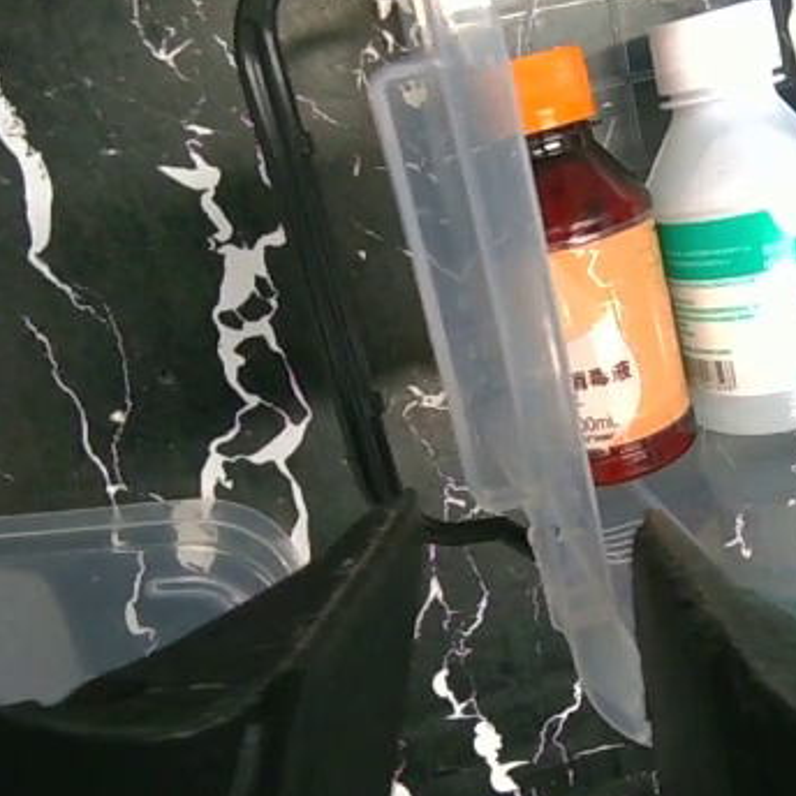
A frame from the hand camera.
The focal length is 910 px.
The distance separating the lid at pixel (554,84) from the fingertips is 9.9 centimeters.
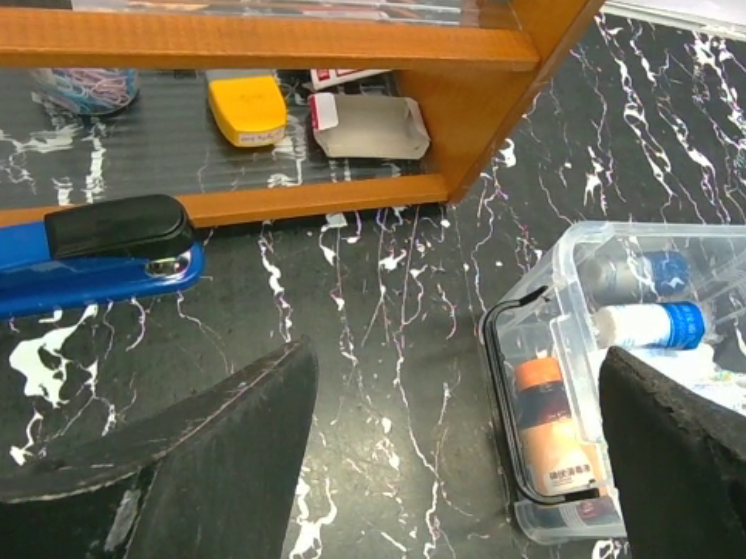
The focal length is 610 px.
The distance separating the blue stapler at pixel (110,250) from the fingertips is 23.2 centimeters.
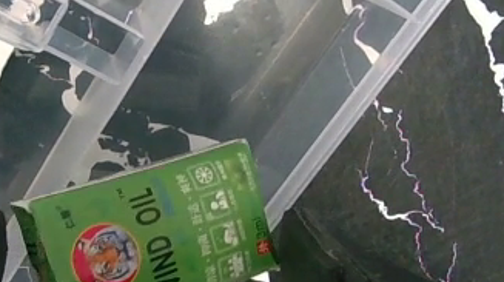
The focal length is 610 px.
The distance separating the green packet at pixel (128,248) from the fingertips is 2.3 centimeters.
